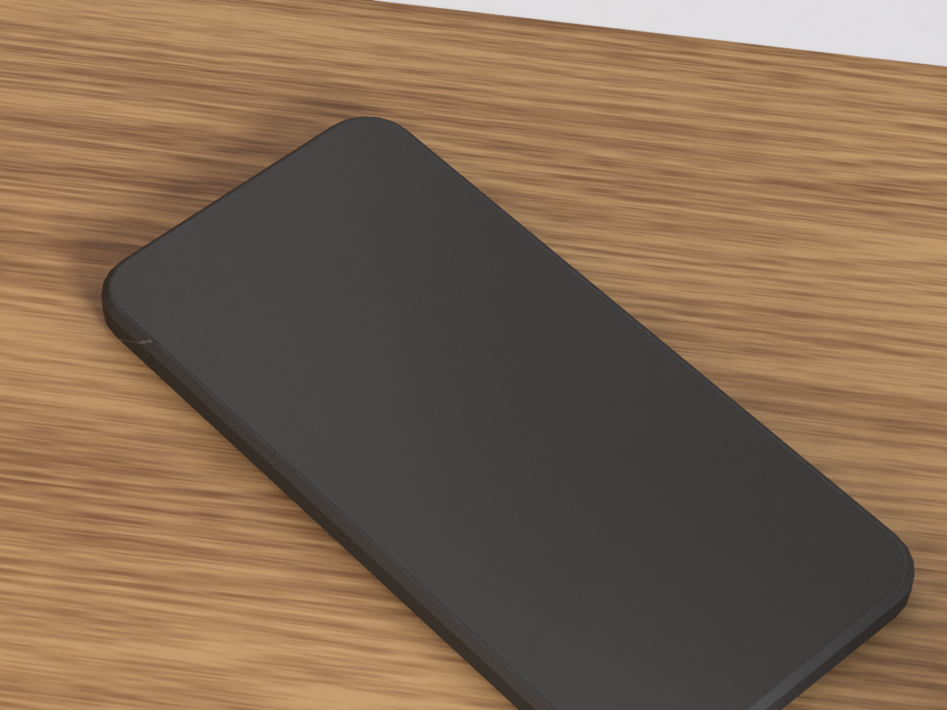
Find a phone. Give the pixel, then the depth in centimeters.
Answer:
(503, 438), 61.1 centimeters

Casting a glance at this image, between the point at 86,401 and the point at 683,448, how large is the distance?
4.54 inches

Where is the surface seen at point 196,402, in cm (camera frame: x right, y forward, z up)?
(-5.3, 62.0, -0.9)

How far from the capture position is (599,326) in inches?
24.76

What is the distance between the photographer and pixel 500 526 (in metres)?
0.60

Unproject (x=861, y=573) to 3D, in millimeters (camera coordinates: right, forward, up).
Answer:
(71, 593, -40)

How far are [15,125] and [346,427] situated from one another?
11.0cm

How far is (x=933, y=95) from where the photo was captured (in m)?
0.68

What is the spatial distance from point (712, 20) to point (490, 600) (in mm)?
1470

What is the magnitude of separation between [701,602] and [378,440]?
0.227 feet

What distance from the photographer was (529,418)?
614 mm

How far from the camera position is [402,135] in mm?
659

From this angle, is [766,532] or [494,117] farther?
[494,117]

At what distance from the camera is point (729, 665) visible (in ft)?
1.90

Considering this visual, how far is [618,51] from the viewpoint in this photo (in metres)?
0.69

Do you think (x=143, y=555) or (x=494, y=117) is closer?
(x=143, y=555)

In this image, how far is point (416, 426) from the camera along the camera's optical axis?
0.61 metres

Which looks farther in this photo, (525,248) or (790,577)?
(525,248)
